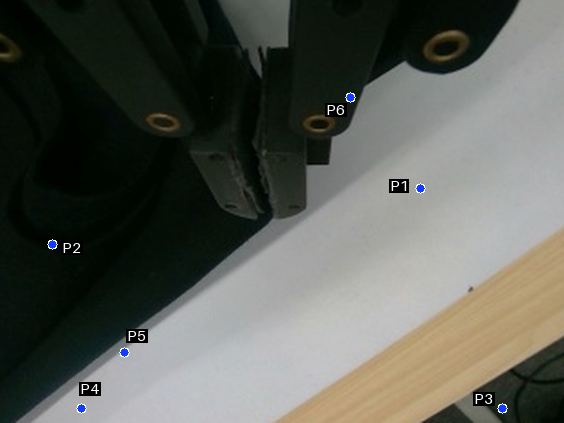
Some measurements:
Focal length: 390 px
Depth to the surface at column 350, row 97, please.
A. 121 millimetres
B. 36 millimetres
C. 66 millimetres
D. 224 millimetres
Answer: C.
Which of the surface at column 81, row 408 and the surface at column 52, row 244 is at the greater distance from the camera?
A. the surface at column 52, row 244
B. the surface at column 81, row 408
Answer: B.
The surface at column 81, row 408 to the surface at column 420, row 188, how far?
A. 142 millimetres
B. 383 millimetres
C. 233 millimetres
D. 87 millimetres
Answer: C.
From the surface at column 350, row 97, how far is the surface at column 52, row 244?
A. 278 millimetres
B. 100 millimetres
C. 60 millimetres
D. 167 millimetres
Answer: D.
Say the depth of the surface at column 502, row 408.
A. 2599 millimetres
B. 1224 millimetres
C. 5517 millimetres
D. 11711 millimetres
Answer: B.
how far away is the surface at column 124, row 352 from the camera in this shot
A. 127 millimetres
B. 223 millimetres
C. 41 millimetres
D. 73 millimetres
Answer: B.
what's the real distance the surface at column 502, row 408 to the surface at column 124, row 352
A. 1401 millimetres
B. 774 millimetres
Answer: A.
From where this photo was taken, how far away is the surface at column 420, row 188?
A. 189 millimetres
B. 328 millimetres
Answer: A.
